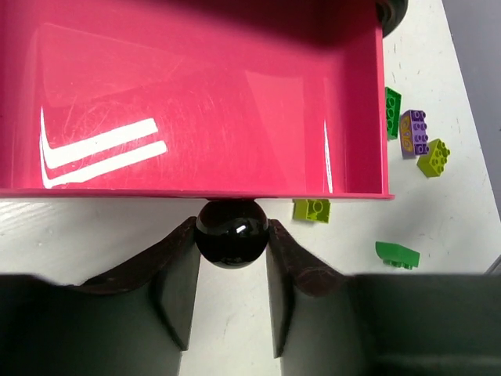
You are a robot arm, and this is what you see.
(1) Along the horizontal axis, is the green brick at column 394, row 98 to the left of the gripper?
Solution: no
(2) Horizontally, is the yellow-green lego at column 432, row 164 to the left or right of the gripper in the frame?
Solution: right
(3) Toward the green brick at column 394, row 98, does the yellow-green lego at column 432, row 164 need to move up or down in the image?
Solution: up
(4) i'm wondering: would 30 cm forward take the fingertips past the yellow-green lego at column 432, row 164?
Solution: yes
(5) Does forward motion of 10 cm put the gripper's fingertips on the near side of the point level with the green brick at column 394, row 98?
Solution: yes
